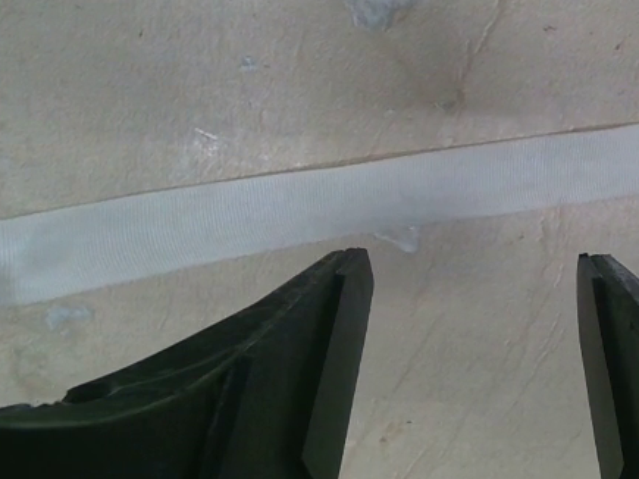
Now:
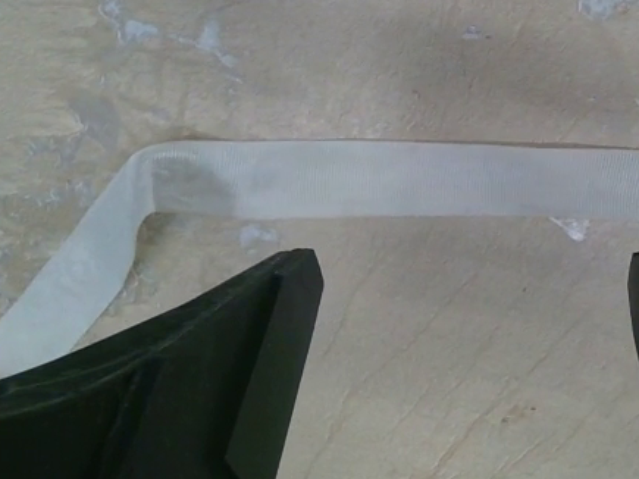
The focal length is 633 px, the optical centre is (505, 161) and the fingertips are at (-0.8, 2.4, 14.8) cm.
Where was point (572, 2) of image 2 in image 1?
[346, 16]
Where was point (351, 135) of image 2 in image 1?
[140, 190]
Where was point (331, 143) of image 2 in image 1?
[116, 202]
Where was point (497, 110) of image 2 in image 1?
[295, 139]
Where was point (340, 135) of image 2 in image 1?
[126, 193]
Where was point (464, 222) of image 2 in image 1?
[288, 255]
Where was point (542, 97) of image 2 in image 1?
[339, 118]
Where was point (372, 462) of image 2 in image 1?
out of view
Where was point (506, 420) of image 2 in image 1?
[384, 440]
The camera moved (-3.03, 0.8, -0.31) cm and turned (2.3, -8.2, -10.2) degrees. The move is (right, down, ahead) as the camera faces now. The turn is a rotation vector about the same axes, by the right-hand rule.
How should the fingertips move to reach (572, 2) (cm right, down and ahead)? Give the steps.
Match in image 1: (346, 16)
Lens distortion: small
Without the rotation = (346, 16) rotated by (-2.3, 8.2, 10.2) degrees = (465, 28)
Shift in x = 465 - 572 = -107 px
Pixels from centre = 465 - 505 = -40 px
Depth = (focal length * move right - pixels from centre * move ahead) / shift = (633 * (-3.03) - (-40) * (-0.31)) / (-107) = (-1917.99 - 12.4) / (-107) = -1930.39 / (-107) = 18.0 cm
Right of the camera = (x - centre x) * depth / focal length = (572 - 505) * 18.0 / 633 = 1.9 cm
Down from the camera = (y - centre y) * depth / focal length = (2 - 161) * 18.0 / 633 = -4.5 cm
Offset = (right, down, depth) - fingertips = (1.9, -4.5, 18.0) - (-0.8, 2.4, 14.8) = (2.7, -6.9, 3.2) cm
Between the fingers? no
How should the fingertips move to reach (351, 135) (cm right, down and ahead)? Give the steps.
Match in image 1: (140, 190)
Lens distortion: small
Without the rotation = (140, 190) rotated by (-2.3, 8.2, 10.2) degrees = (250, 159)
Shift in x = 250 - 351 = -101 px
Pixels from centre = 250 - 505 = -255 px
Depth = (focal length * move right - pixels from centre * move ahead) / shift = (633 * (-3.03) - (-255) * (-0.31)) / (-101) = (-1917.99 - 79.05) / (-101) = -1997.04 / (-101) = 19.8 cm
Right of the camera = (x - centre x) * depth / focal length = (351 - 505) * 19.8 / 633 = -4.8 cm
Down from the camera = (y - centre y) * depth / focal length = (135 - 161) * 19.8 / 633 = -0.8 cm
Offset = (right, down, depth) - fingertips = (-4.8, -0.8, 19.8) - (-0.8, 2.4, 14.8) = (-4.0, -3.2, 5.0) cm
Between the fingers? no
